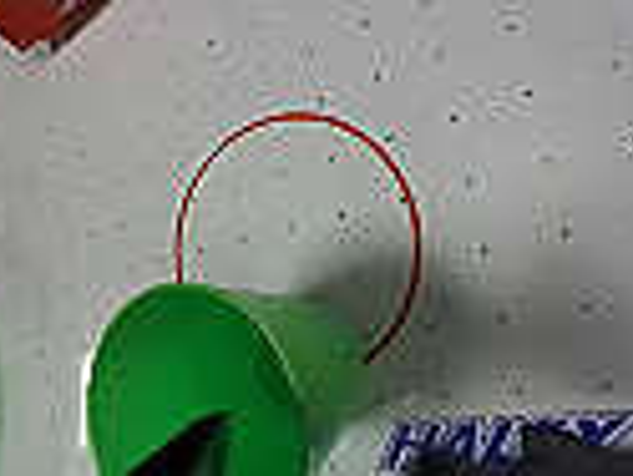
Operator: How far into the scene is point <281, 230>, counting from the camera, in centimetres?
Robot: About 21 centimetres.
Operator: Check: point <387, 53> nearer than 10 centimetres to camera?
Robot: No.
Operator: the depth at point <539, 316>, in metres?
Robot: About 0.16 metres.
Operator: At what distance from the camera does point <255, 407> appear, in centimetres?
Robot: About 19 centimetres.
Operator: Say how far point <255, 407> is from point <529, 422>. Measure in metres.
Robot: About 0.11 metres.
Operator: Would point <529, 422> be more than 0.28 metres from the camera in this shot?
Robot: No.
